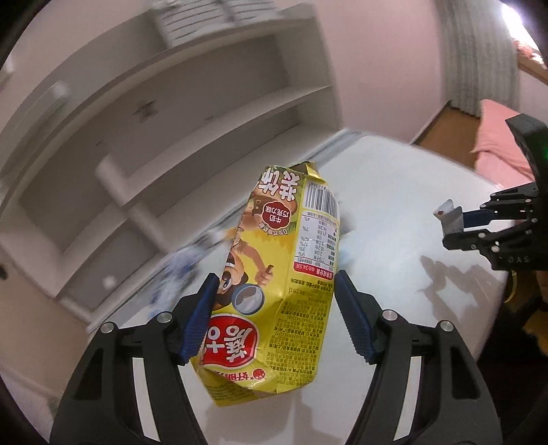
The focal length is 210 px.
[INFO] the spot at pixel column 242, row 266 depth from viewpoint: 10.6 centimeters.
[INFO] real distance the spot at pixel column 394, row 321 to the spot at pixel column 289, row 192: 9.3 centimeters.
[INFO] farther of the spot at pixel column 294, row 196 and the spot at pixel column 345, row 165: The spot at pixel column 345, row 165.
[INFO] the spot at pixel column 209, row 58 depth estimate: 33.6 centimeters.
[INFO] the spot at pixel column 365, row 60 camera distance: 64.8 centimeters.
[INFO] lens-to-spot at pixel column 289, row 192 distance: 12.9 centimeters.
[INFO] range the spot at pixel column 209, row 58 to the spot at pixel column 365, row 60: 71.2 centimeters.
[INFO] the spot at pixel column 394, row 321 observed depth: 6.8 centimeters.
